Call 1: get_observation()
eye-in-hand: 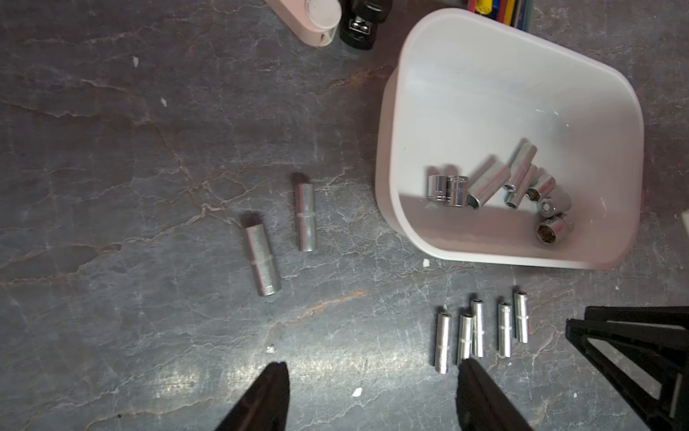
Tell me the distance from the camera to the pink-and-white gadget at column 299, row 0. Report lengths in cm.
21.4 centimetres.

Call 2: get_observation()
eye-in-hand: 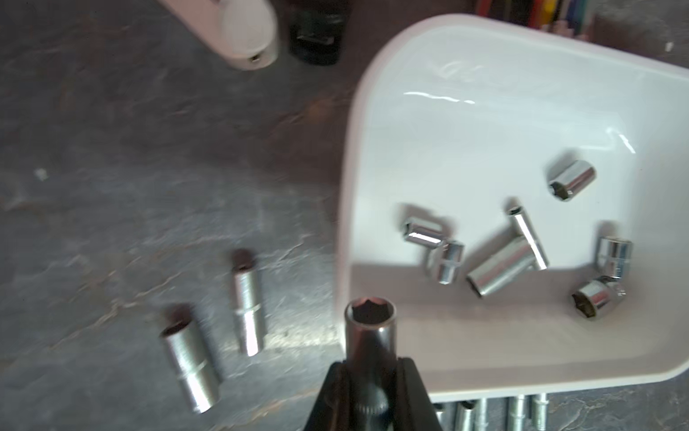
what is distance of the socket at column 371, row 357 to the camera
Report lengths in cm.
8.1 centimetres.

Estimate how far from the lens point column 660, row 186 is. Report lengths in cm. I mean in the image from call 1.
34.6 centimetres.

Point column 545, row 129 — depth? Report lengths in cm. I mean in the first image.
29.7 centimetres.

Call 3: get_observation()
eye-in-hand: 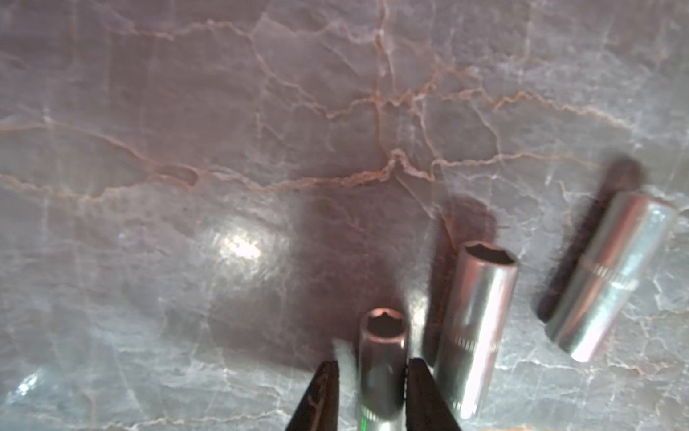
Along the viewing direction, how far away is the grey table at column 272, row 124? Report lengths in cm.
8.1 centimetres.

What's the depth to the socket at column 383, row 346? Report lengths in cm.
8.4 centimetres.

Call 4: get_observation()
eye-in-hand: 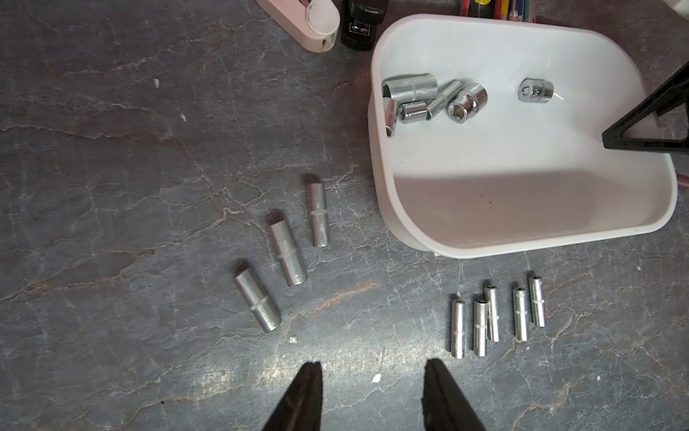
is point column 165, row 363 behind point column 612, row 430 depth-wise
No.

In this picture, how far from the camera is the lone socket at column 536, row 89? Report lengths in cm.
27.2 centimetres.

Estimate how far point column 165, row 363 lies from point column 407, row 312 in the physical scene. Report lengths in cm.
19.1 centimetres.

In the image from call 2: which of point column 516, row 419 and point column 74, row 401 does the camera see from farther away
Point column 516, row 419.

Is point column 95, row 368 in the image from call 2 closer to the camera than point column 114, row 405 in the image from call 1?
Yes.

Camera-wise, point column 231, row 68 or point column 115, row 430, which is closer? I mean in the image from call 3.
Point column 231, row 68.

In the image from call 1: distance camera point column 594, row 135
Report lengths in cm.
27.6 centimetres.

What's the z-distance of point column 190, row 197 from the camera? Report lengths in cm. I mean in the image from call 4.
24.0 centimetres.

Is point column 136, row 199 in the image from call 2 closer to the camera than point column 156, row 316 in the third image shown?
No.

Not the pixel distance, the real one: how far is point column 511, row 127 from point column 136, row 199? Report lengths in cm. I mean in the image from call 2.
23.2 centimetres.

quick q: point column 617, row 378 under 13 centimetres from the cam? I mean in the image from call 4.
No.

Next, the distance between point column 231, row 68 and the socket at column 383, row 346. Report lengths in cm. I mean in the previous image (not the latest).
8.0 centimetres.

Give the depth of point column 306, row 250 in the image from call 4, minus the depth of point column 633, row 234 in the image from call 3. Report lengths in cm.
17.9 centimetres.

